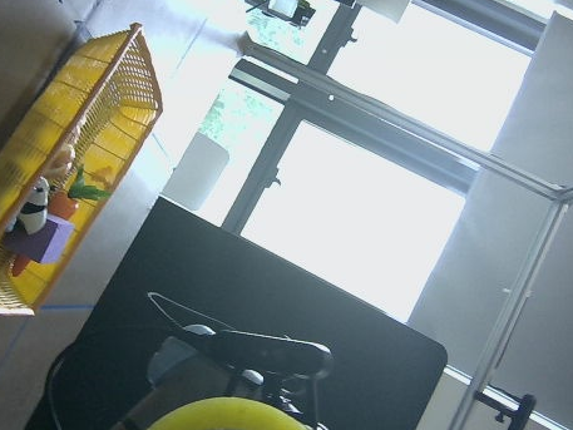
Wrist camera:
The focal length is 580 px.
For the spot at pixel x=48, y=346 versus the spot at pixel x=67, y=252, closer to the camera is the spot at pixel x=67, y=252.
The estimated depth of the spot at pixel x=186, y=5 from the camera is 1.022 meters.
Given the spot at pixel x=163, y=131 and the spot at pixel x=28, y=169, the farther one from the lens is the spot at pixel x=163, y=131.
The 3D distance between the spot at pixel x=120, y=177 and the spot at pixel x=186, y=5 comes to 0.337 meters.
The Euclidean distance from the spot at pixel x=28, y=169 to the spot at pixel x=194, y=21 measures 0.576 meters.
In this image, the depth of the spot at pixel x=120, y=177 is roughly 0.940 meters.
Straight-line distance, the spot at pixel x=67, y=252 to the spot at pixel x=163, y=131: 0.445 meters.
